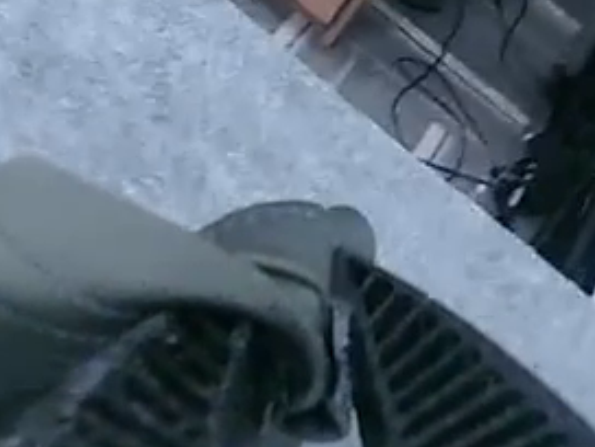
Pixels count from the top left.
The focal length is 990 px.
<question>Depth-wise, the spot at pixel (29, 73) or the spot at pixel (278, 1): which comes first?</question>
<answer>The spot at pixel (29, 73).</answer>
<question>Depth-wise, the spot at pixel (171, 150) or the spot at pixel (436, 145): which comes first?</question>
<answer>The spot at pixel (171, 150).</answer>
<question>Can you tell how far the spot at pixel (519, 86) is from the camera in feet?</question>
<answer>4 feet.</answer>
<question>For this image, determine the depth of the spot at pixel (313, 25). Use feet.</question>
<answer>4 feet.</answer>
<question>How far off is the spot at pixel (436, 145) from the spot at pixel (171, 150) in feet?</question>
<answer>3 feet.</answer>
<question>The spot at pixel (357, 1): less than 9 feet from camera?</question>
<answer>Yep.</answer>
